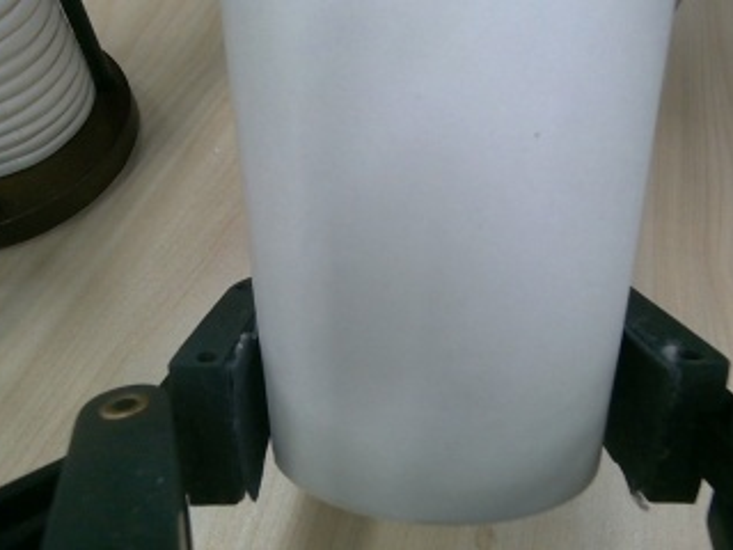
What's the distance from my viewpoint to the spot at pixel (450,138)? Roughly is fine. The spot at pixel (450,138) sits about 0.05 metres away.
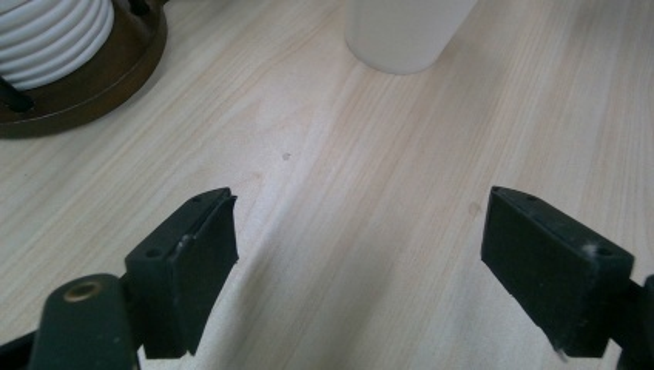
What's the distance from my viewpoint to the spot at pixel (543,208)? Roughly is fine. The spot at pixel (543,208) sits about 0.07 metres away.
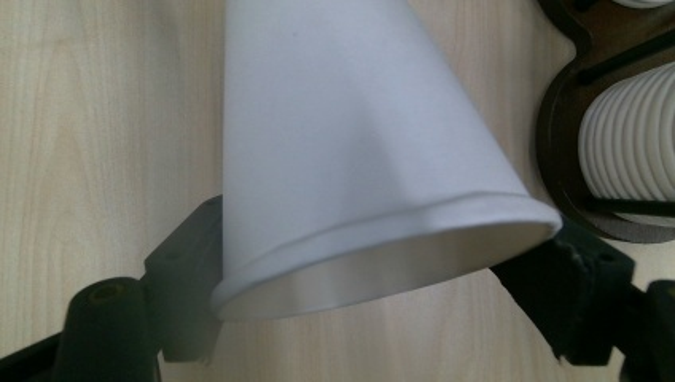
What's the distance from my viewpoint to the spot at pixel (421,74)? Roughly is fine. The spot at pixel (421,74) sits about 0.06 metres away.
